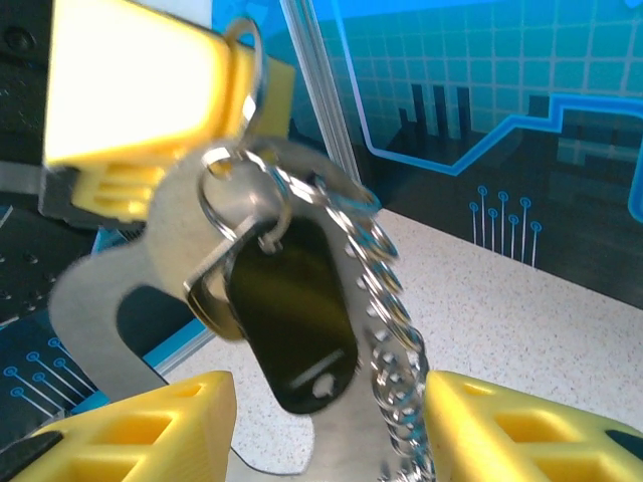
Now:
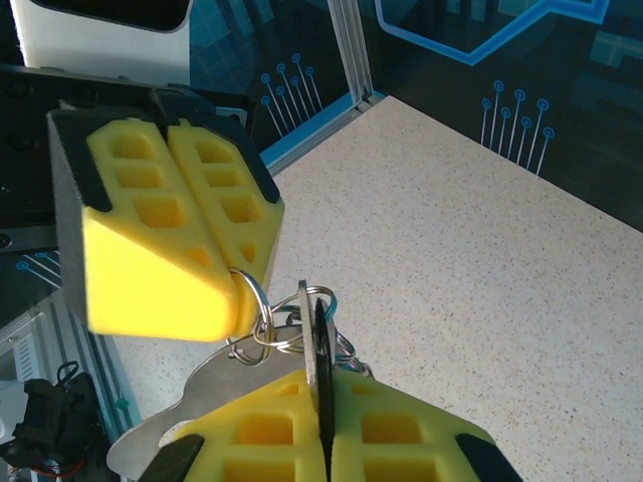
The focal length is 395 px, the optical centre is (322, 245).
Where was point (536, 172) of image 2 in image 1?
[531, 264]
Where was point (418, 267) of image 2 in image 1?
[434, 365]
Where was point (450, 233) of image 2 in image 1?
[460, 328]
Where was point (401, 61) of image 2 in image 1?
[391, 178]
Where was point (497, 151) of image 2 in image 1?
[491, 248]
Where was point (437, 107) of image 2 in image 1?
[429, 215]
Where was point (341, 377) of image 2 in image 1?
on the gripper
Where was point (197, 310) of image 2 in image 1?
moved
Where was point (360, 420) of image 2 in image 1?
on the gripper
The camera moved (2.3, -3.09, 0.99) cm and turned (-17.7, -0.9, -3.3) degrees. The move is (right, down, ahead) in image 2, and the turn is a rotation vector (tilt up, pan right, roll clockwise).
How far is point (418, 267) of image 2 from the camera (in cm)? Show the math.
Same point in image 1: (434, 365)
Lens distortion: small
With the camera's turn undone = (434, 365) rotated by (17.7, 0.9, 3.3) degrees = (432, 246)
Shift in y = 246 - 267 = -21 px
Pixels from centre = 246 - 245 = 1 px
Depth = (focal length * move down - pixels from centre * move ahead) / shift = (395 * (-3.09) - 1 * 0.99) / (-21) = (-1220.55 - 0.99) / (-21) = -1221.54 / (-21) = 58.2 cm
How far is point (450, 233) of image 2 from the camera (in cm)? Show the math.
Same point in image 1: (460, 328)
Lens distortion: small
With the camera's turn undone = (460, 328) rotated by (17.7, 0.9, 3.3) degrees = (463, 213)
Shift in y = 213 - 233 = -20 px
Pixels from centre = 213 - 245 = -32 px
Depth = (focal length * move down - pixels from centre * move ahead) / shift = (395 * (-3.09) - (-32) * 0.99) / (-20) = (-1220.55 - (-31.68)) / (-20) = -1188.87 / (-20) = 59.4 cm
